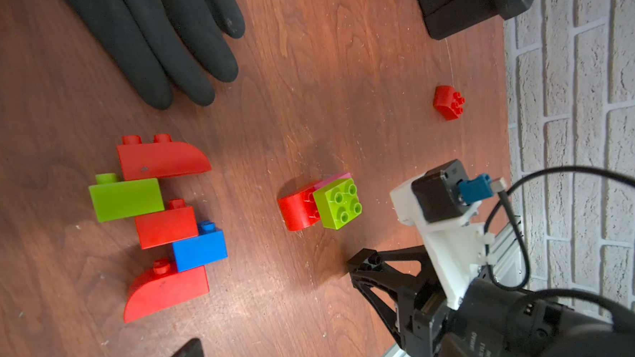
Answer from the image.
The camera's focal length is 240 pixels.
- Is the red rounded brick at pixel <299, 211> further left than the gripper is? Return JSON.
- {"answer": true}
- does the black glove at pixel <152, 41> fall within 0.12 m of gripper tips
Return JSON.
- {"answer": false}
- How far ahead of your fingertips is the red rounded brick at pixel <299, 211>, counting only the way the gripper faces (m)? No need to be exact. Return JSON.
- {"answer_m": 0.14}
